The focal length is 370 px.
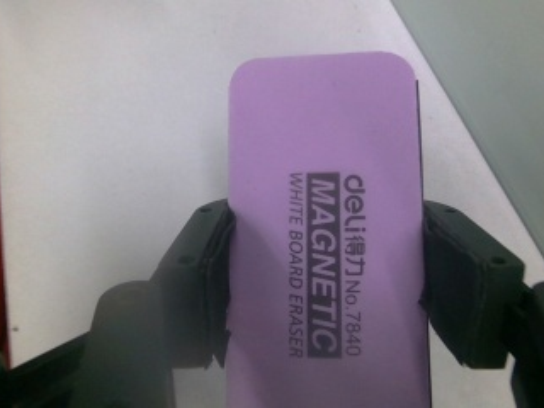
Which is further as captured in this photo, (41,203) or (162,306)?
(41,203)

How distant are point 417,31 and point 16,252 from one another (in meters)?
0.197

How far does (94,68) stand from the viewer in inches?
7.00

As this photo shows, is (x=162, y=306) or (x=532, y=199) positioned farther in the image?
(x=532, y=199)

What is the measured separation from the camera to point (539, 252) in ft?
0.439

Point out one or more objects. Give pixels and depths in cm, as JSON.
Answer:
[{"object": "whiteboard eraser", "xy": [325, 211], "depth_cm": 8.3}]

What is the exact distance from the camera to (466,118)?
153 millimetres

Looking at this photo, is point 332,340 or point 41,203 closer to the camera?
point 332,340

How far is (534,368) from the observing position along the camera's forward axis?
0.058m

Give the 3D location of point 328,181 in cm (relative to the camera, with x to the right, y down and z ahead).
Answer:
(1.3, -0.5, 8.5)

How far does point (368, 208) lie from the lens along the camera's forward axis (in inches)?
3.24

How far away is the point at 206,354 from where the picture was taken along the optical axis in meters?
0.072

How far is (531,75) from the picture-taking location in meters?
0.127

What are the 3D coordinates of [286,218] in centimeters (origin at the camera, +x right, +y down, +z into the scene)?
(0.3, 0.3, 8.5)

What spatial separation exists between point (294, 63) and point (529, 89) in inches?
3.71

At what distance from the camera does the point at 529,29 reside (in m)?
0.124

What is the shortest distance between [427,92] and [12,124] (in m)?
0.186

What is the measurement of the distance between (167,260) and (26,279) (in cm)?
10.7
